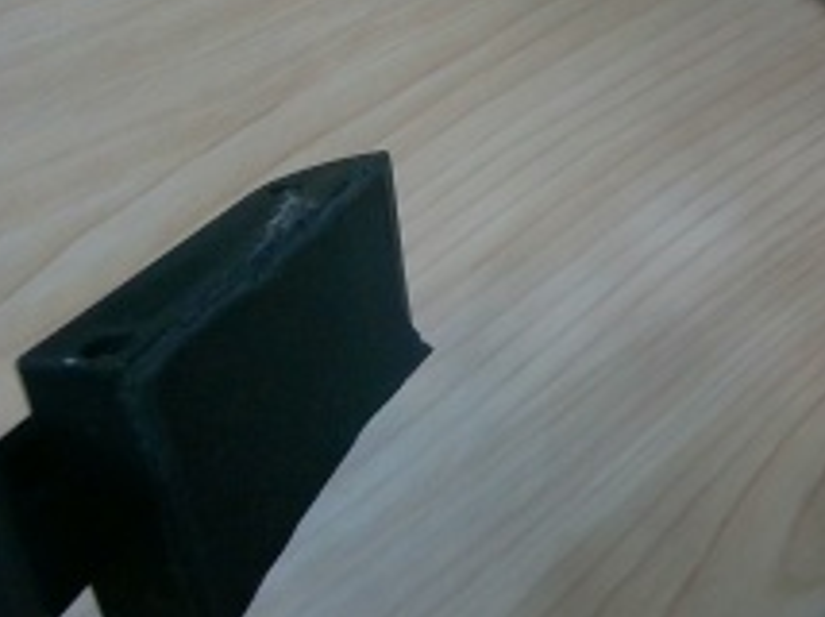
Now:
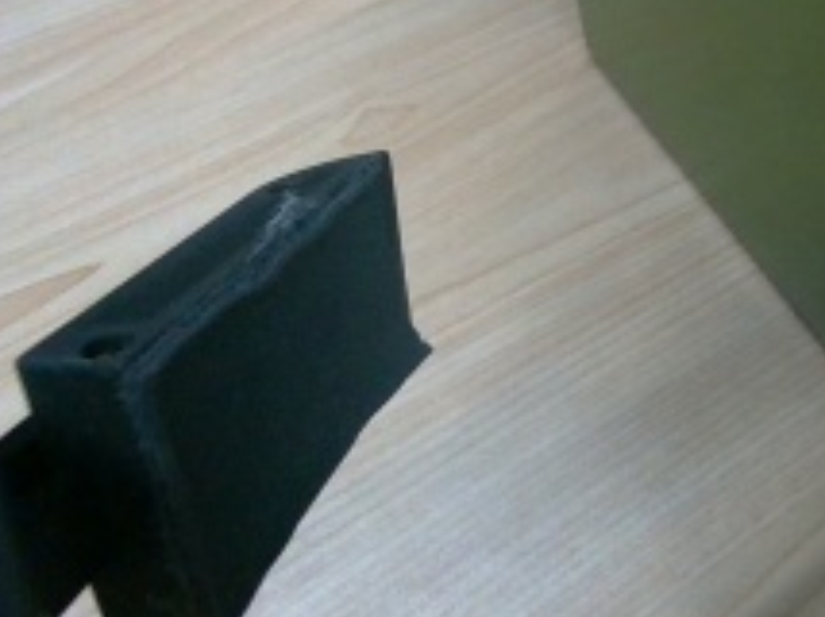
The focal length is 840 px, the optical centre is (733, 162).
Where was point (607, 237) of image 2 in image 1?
out of view
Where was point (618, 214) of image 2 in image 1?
out of view
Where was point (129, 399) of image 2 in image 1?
on the gripper
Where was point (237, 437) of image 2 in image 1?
on the gripper
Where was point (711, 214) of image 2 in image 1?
out of view
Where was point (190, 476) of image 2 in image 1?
on the gripper
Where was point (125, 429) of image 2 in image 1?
on the gripper
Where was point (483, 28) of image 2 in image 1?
out of view
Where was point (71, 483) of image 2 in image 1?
on the gripper
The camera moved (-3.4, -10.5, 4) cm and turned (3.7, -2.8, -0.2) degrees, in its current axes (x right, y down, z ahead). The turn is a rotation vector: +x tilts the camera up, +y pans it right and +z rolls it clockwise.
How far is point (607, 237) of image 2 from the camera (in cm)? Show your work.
In image 1: out of view, so can't triangulate
Estimated depth ≈ 20.6 cm
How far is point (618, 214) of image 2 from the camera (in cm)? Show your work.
In image 1: out of view, so can't triangulate
Estimated depth ≈ 21.0 cm
